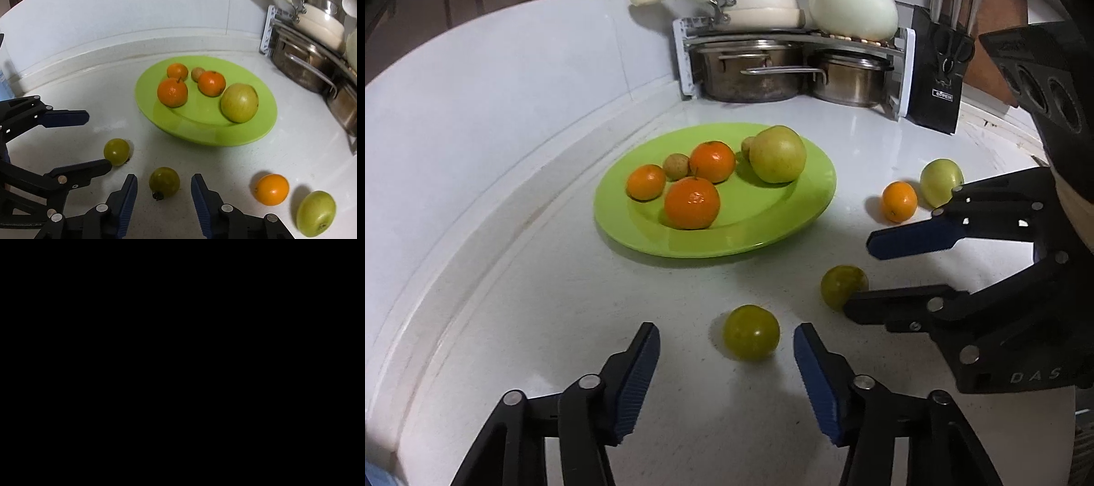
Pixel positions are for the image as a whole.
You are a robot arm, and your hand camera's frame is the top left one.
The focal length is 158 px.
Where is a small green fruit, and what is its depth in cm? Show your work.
Pixel: (164, 183)
Edge pixels: (150, 187), (179, 177)
Apparent size = √((179 - 150)² + (187 - 177)²) = 31 px
Actual size ≈ 2.7 cm
Distance from the camera = focal length × actual size / apparent size = 158 × 2.7 / 31 = 13.8 cm
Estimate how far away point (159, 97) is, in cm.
20.2
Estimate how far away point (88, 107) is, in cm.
23.3
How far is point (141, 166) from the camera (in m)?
0.166
